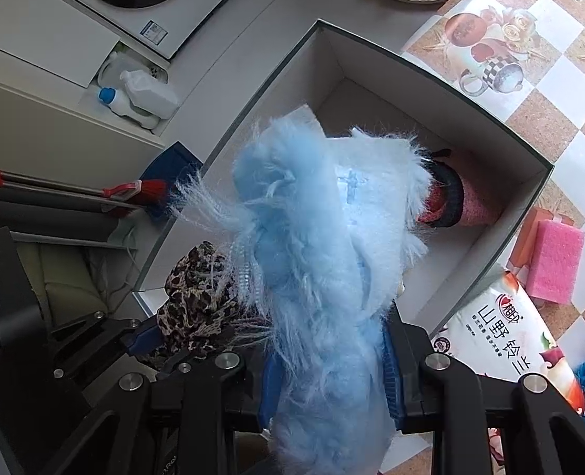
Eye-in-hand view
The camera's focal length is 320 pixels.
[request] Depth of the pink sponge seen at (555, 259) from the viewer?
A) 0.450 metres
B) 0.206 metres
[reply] B)
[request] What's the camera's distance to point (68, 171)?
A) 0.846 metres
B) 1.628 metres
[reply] A)
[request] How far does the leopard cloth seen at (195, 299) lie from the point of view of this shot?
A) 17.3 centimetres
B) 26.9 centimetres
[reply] A)
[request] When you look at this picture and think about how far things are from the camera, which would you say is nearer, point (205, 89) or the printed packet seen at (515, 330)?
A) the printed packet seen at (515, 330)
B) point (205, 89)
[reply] A)
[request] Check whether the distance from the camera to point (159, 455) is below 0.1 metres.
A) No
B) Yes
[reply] B)
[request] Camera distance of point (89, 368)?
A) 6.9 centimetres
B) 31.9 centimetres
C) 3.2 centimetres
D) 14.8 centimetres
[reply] D)
